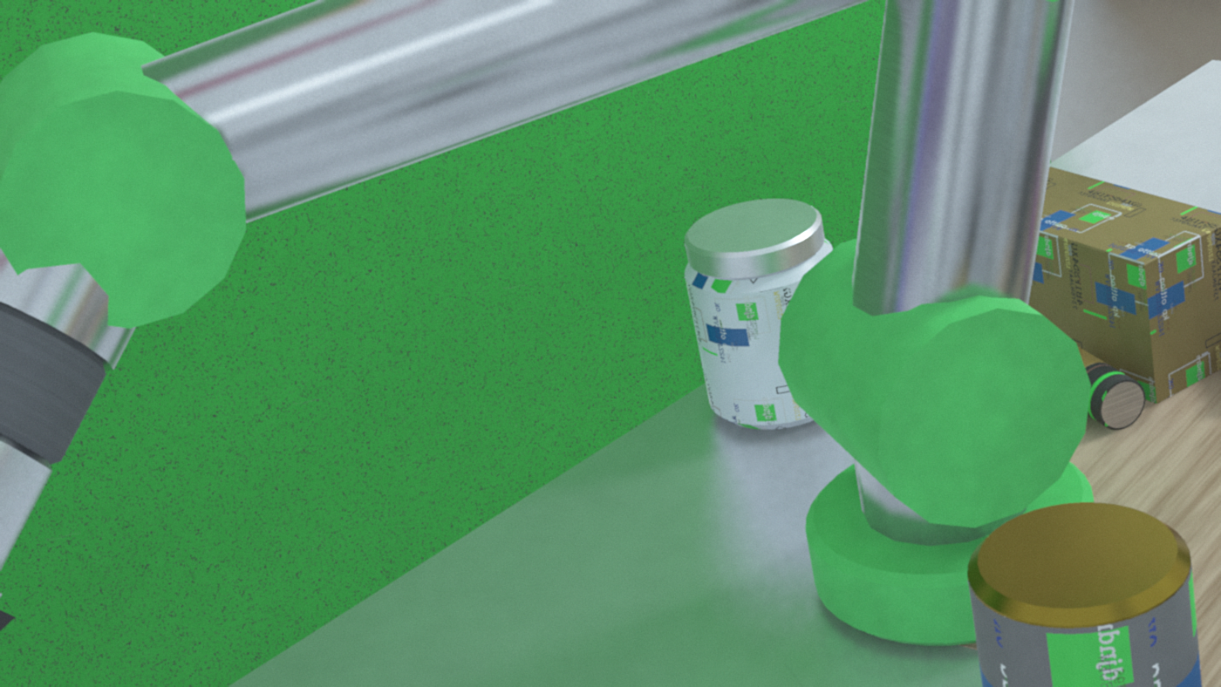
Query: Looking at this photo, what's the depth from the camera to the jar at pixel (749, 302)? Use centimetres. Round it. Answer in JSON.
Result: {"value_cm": 101}
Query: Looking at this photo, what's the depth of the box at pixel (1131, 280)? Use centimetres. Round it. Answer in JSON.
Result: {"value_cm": 97}
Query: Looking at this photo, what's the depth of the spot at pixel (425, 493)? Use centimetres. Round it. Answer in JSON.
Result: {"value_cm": 119}
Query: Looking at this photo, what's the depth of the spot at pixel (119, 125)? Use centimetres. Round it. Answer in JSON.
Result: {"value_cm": 77}
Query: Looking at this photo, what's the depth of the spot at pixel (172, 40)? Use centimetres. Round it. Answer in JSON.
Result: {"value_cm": 102}
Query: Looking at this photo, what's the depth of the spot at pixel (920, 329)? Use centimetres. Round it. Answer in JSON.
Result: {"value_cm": 80}
